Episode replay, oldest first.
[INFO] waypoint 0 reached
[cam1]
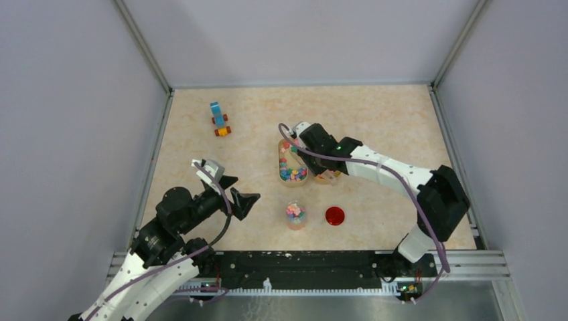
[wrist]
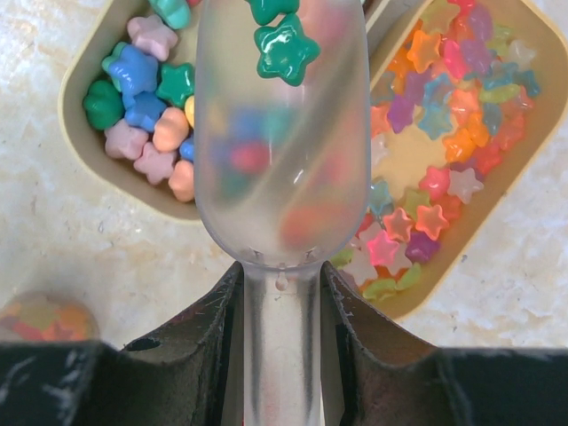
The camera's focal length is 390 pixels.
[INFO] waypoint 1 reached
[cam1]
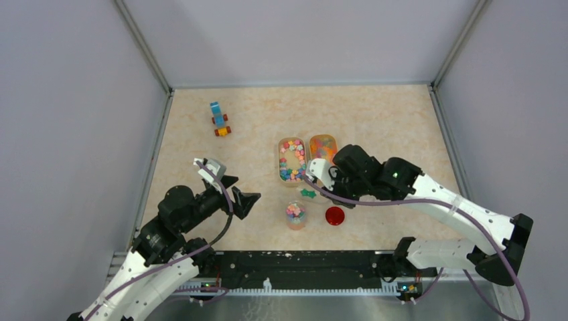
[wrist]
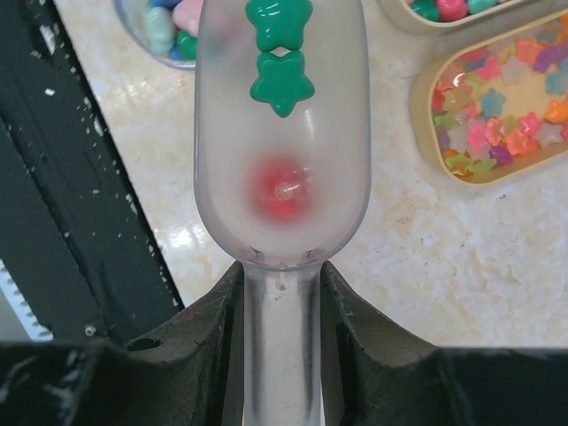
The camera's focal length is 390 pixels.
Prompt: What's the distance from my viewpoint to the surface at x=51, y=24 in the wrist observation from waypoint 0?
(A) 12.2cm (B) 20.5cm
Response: B

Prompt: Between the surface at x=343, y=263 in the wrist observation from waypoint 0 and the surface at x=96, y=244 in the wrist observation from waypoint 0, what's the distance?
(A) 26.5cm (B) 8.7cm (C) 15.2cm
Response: C

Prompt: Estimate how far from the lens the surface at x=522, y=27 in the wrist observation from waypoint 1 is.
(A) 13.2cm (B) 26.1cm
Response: B

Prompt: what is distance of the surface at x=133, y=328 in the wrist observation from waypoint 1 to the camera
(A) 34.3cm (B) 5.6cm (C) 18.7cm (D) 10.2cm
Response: A

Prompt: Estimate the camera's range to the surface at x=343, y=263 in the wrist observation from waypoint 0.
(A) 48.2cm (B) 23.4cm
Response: B

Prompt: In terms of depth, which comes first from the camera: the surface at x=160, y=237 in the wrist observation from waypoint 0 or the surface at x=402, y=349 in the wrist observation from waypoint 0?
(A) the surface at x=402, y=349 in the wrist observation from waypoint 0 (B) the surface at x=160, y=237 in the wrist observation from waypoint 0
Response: A

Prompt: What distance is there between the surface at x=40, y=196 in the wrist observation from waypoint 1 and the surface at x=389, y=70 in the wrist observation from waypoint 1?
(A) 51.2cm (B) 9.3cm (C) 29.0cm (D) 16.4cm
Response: C

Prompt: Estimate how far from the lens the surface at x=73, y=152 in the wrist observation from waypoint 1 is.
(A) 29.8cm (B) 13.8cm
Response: A

